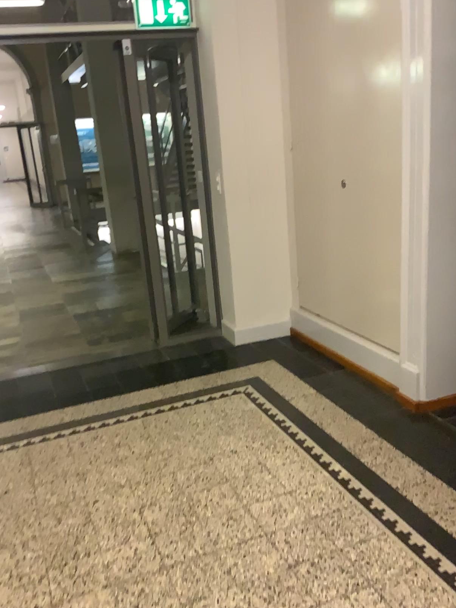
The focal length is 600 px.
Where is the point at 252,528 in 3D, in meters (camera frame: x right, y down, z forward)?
(0.09, 0.87, 2.34)

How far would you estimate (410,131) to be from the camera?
2858 millimetres

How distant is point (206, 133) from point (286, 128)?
0.54 meters

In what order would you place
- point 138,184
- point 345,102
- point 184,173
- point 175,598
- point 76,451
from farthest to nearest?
point 184,173
point 138,184
point 345,102
point 76,451
point 175,598

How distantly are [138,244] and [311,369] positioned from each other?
1539mm

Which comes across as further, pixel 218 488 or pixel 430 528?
pixel 218 488

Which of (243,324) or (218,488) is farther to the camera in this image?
(243,324)

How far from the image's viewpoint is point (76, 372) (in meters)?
4.11

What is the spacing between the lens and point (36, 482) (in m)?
2.77

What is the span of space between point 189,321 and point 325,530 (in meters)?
2.72

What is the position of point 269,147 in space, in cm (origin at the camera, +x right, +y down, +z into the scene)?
(28, -106, 414)

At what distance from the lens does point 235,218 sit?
13.7 feet

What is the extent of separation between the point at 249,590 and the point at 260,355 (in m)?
2.26

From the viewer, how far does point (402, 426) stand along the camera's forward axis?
9.91ft

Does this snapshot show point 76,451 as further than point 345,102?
No

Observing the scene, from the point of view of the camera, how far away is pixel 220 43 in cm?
382

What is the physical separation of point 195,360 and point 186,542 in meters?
1.97

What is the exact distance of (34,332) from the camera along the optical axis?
194 inches

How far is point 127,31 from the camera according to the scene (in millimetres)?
3979

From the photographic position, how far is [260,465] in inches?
109

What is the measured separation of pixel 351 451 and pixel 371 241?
1192 mm

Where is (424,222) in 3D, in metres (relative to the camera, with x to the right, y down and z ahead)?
(0.95, -0.40, 2.92)

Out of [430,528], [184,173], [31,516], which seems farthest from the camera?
[184,173]
